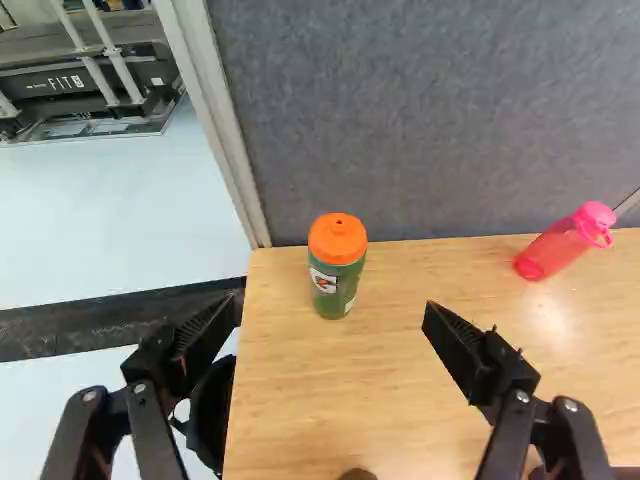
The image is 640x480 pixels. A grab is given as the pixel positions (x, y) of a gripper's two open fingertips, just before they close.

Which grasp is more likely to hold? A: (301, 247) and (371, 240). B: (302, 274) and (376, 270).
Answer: A

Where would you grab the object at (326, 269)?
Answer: [[300, 239], [375, 246]]

